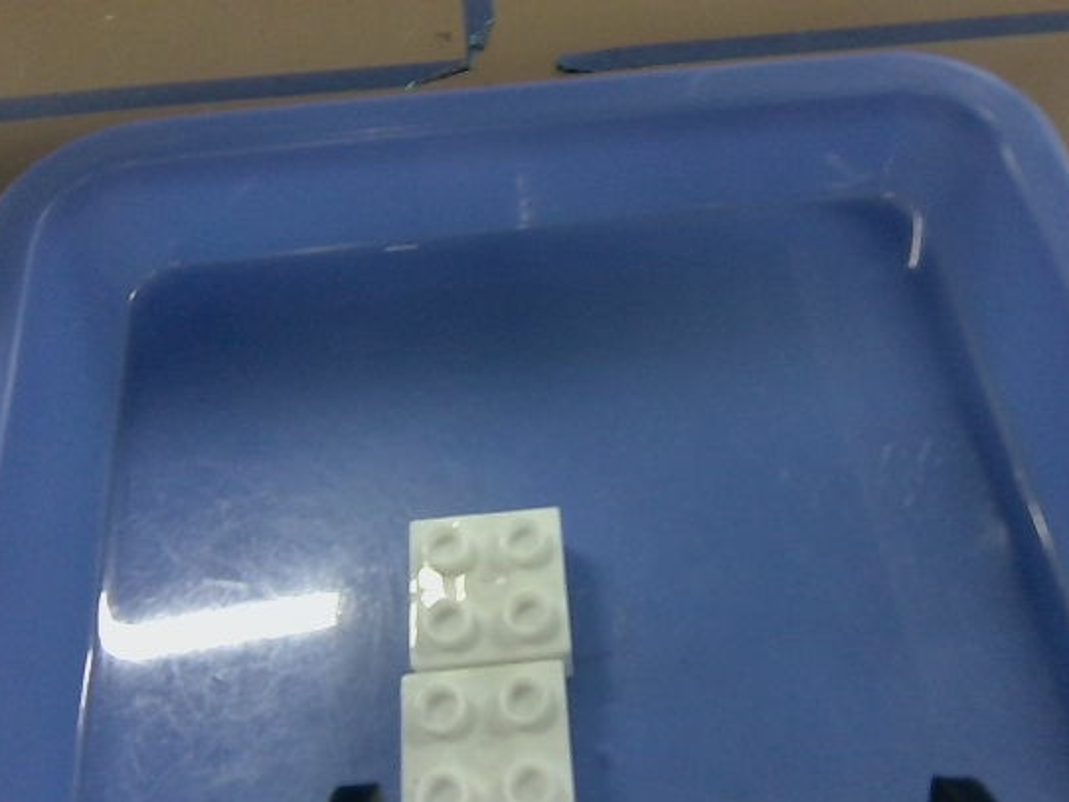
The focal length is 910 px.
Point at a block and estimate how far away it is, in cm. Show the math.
Pixel: (489, 779)
Endpoints: (402, 765), (569, 749)
Apparent size = sqrt((569 - 402)^2 + (765 - 749)^2) = 168 px
Physical size ≈ 3.2 cm
Distance = focal length * physical size / apparent size = 910 * 3.2 / 168 = 17.3 cm
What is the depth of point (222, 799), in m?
0.19
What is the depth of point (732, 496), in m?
0.22
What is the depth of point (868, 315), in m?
0.24
